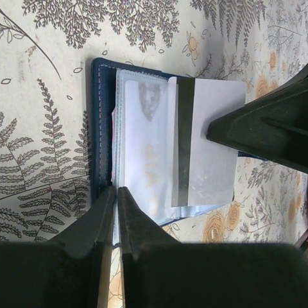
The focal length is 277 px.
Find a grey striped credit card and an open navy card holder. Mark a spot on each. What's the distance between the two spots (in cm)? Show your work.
Grey striped credit card: pixel (214, 170), depth ≈ 19.5 cm
Open navy card holder: pixel (99, 122), depth ≈ 14.3 cm
Gap across the image ≈ 8.2 cm
Depth gap = 19.5 - 14.3 = 5.2 cm
Total distance = √(gap across the image² + depth gap²) = √(8.2² + 5.2²) = 9.7 cm
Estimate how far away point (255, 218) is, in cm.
32.0
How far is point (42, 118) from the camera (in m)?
0.12
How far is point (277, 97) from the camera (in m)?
0.17
